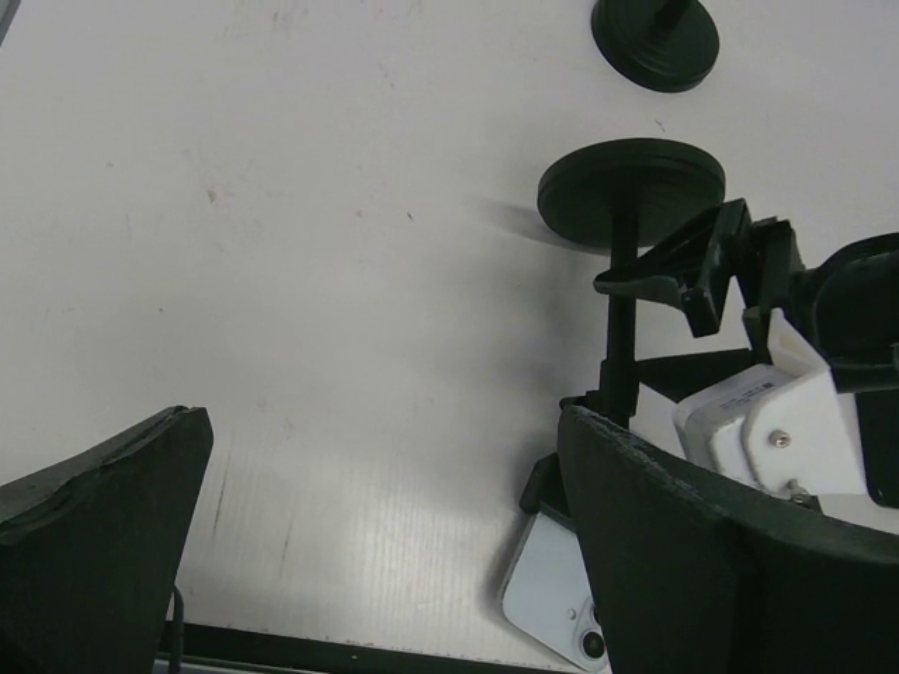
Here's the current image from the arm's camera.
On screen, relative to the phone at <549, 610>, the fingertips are higher.
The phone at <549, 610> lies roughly 26.9 centimeters from the fingertips.
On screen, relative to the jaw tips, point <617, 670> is lower.
